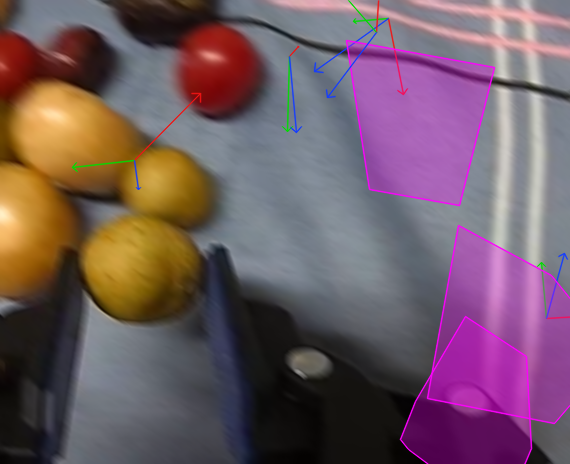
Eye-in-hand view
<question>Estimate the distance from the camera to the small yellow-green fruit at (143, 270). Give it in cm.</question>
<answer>10.9 centimetres</answer>
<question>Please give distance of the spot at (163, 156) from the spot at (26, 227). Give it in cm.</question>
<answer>5.0 centimetres</answer>
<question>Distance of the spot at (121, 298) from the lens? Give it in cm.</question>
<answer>10.9 centimetres</answer>
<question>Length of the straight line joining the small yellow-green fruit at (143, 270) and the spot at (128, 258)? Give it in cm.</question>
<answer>0.4 centimetres</answer>
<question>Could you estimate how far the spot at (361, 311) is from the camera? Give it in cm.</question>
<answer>16.4 centimetres</answer>
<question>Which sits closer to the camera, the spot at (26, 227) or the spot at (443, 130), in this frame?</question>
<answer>the spot at (26, 227)</answer>
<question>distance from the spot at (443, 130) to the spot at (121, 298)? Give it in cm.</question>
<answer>12.7 centimetres</answer>
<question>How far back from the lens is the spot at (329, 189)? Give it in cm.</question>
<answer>17.8 centimetres</answer>
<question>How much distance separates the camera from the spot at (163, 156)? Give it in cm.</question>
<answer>16.5 centimetres</answer>
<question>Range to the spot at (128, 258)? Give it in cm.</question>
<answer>10.8 centimetres</answer>
